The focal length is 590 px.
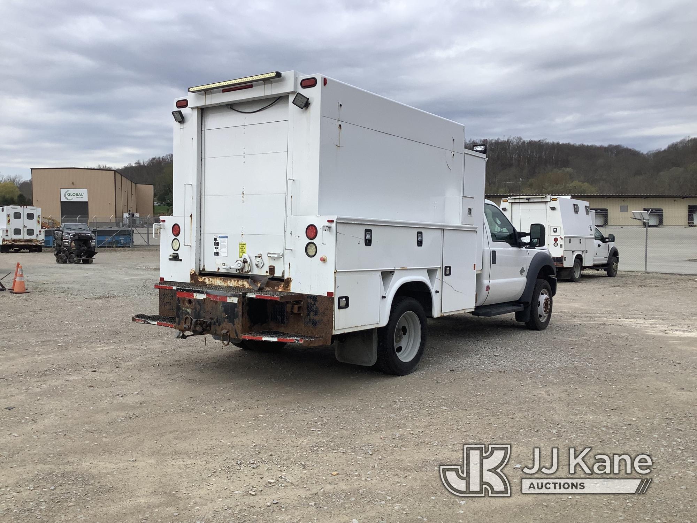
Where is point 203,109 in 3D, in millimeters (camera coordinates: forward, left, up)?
(6848, 1684, 1757)

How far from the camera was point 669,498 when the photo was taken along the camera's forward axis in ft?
12.5

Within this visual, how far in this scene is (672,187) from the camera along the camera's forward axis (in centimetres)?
7144

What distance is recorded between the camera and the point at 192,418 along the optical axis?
5.30 m

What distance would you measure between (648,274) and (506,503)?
71.3ft

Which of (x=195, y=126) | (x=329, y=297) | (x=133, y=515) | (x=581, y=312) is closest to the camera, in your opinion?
(x=133, y=515)

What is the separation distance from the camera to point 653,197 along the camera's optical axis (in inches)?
2162

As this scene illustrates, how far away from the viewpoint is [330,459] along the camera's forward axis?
4.39 metres

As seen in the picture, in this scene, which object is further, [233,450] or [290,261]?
[290,261]

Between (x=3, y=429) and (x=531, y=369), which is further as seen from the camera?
(x=531, y=369)

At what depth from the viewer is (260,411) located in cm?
550

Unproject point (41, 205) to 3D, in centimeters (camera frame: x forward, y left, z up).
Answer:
(6688, 3469, 628)

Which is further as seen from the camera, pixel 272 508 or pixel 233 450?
pixel 233 450

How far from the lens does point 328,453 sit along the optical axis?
4500 mm

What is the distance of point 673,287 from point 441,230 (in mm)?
14034

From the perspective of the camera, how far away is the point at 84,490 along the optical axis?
12.6 feet

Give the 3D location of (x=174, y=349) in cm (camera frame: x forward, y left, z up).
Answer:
(819, 241, -122)

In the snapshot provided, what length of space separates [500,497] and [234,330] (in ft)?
10.1

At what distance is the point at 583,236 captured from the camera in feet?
66.9

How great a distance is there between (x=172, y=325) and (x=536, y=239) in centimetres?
584

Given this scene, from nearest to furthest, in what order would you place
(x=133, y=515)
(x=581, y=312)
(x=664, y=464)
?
(x=133, y=515)
(x=664, y=464)
(x=581, y=312)

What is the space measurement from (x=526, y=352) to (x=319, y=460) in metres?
4.86

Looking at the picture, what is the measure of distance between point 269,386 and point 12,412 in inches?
95.4
